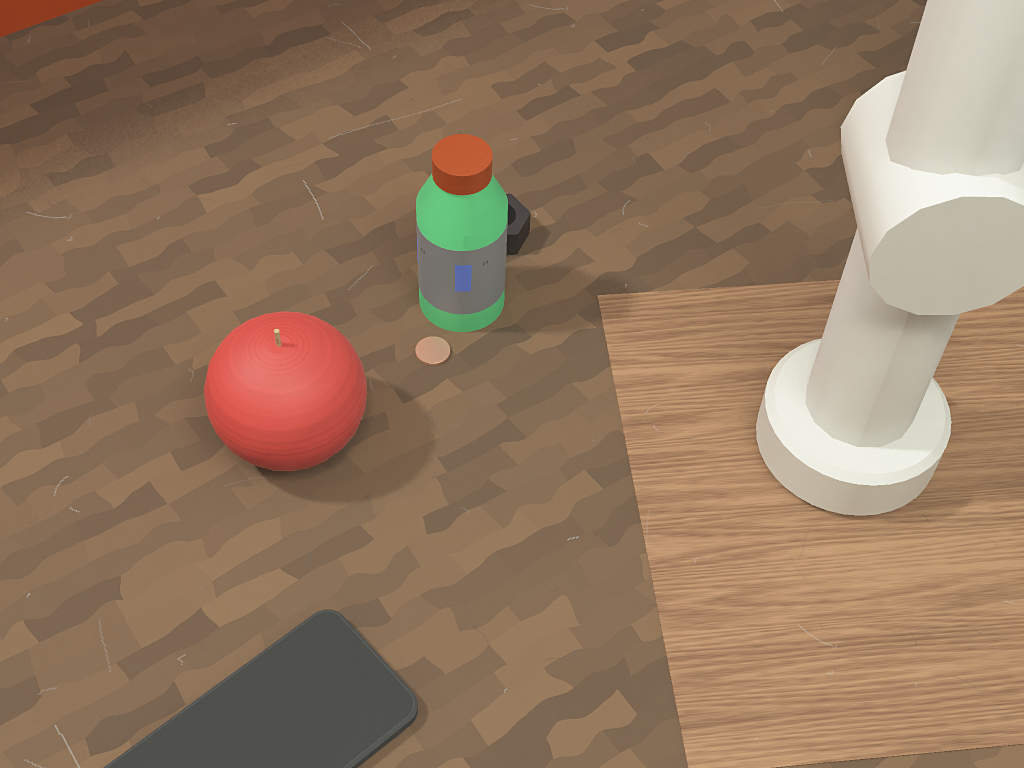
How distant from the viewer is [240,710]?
24.36 inches

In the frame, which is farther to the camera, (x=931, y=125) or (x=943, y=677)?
(x=943, y=677)

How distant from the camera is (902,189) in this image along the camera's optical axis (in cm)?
54.8

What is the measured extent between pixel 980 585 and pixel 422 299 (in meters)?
0.321

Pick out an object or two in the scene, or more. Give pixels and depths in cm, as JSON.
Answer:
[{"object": "coin", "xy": [432, 350], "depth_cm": 75.3}]

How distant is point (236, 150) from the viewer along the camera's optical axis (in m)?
0.845

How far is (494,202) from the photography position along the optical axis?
2.316 ft

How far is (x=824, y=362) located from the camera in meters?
0.664

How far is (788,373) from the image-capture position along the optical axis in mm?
707

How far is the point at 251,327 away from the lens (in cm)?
67.3

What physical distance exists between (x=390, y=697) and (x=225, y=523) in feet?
0.418

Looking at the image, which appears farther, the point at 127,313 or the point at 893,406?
the point at 127,313

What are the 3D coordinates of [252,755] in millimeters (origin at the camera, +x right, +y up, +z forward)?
(-112, -160, 606)

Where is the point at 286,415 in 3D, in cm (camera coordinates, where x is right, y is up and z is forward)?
(-10.5, -1.5, 65.4)

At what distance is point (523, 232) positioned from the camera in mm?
797

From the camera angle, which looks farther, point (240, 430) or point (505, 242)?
point (505, 242)

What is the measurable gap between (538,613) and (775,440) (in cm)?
14.5

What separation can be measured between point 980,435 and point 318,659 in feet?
1.174
